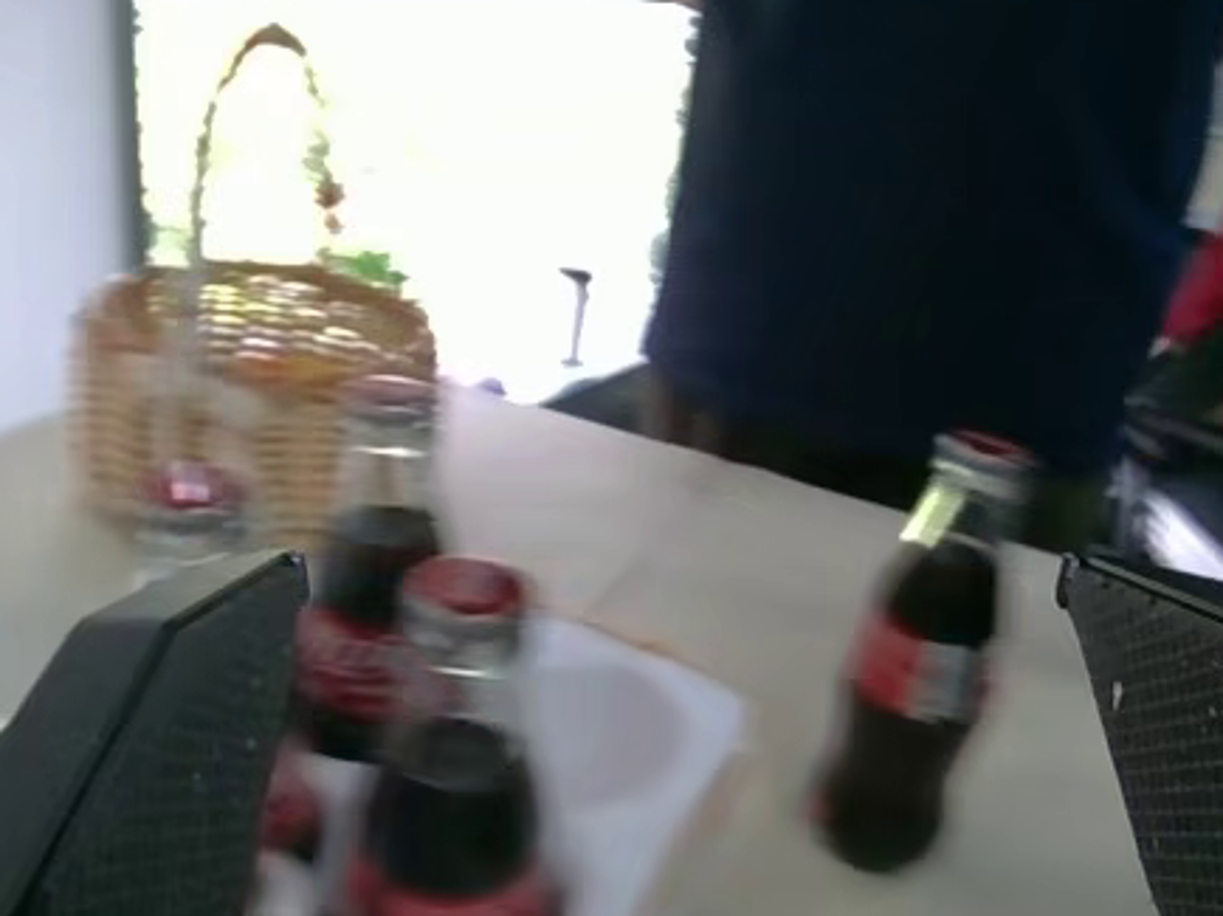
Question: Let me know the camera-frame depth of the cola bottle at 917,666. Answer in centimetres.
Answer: I'd say 38.9 centimetres.

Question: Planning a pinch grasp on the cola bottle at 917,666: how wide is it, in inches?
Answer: Looks like 1.8 inches.

